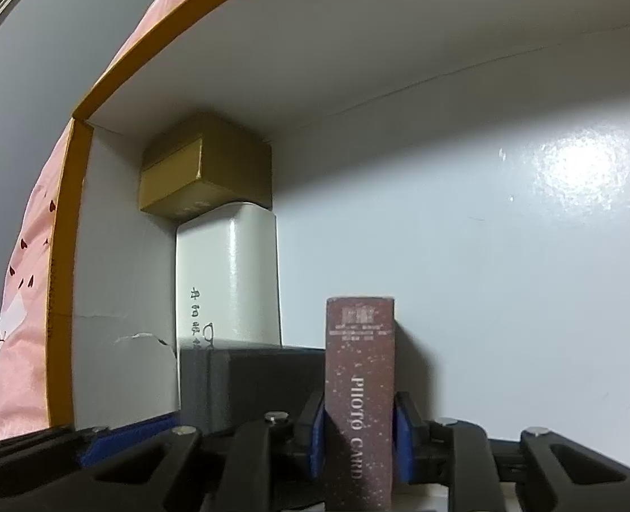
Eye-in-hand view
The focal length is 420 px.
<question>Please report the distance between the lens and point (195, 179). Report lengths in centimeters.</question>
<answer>21.0 centimetres</answer>
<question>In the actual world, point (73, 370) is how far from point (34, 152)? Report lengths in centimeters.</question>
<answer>130.9 centimetres</answer>
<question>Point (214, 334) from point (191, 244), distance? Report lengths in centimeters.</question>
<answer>5.7 centimetres</answer>
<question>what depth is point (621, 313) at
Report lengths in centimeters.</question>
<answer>13.2 centimetres</answer>
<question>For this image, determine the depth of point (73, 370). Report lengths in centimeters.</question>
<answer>18.5 centimetres</answer>
